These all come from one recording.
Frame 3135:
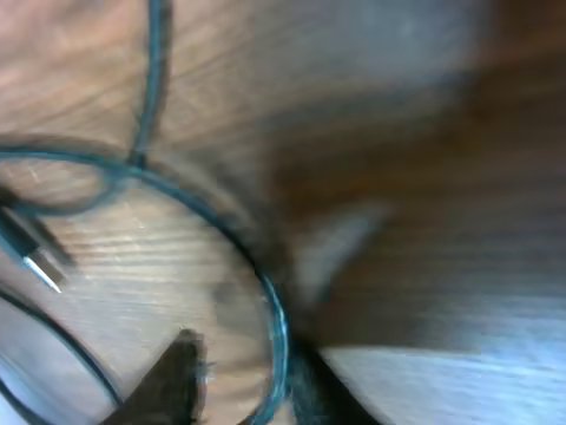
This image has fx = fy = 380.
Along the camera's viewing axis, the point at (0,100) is 10 centimetres out.
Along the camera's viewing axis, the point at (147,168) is 9 centimetres out.
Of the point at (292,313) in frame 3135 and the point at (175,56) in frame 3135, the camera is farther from the point at (292,313) in frame 3135.
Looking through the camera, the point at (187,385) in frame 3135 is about 7 centimetres away.
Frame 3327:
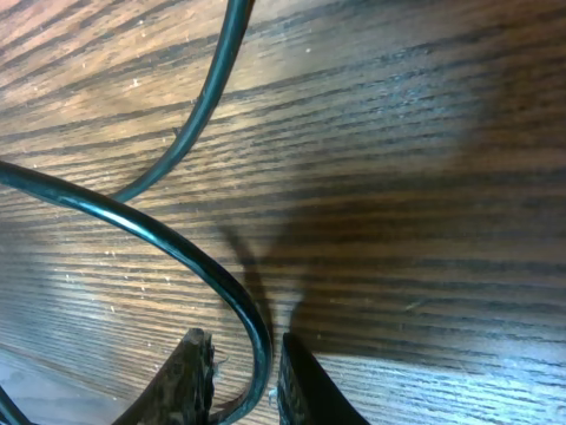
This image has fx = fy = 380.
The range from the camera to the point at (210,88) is 8 centimetres.
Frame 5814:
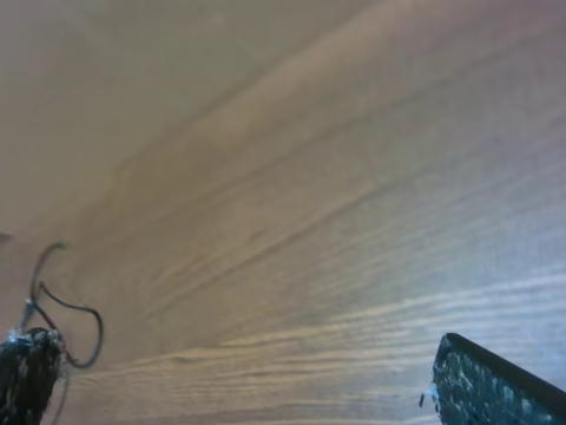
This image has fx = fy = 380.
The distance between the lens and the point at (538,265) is 31 centimetres.
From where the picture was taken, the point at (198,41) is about 51 centimetres away.
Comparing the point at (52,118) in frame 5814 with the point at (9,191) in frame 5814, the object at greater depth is the point at (9,191) in frame 5814.
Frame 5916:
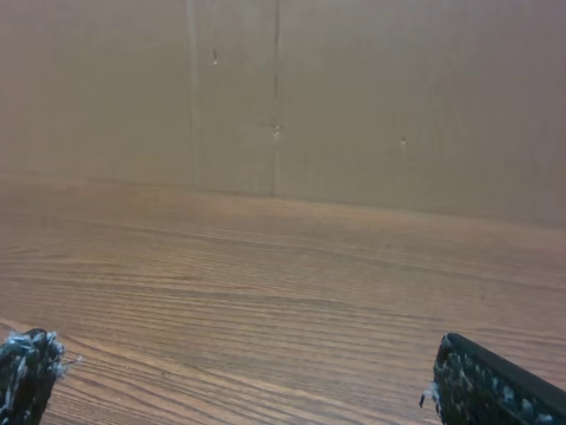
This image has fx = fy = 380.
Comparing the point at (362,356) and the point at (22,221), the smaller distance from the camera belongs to the point at (362,356).
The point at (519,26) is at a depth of 48 centimetres.
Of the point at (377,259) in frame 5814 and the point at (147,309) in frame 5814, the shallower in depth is the point at (377,259) in frame 5814.
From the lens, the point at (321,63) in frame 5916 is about 55 centimetres away.
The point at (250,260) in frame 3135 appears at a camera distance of 9 centimetres.
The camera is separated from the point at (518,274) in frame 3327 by 7 centimetres.
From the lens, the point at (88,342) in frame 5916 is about 34 centimetres away.
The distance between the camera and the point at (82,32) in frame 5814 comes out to 47 centimetres.
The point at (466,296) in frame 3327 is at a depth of 7 centimetres.
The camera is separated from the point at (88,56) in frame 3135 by 8 centimetres.
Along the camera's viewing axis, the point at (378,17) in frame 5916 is 51 centimetres out.
